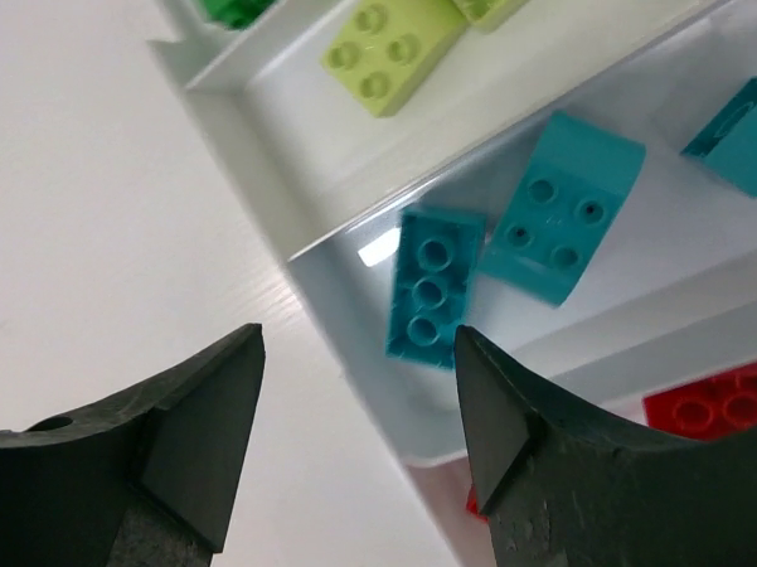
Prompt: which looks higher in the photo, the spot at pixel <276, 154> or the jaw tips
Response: the spot at pixel <276, 154>

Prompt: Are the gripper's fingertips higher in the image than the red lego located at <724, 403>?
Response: yes

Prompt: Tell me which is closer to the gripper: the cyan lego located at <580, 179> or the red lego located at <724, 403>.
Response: cyan lego

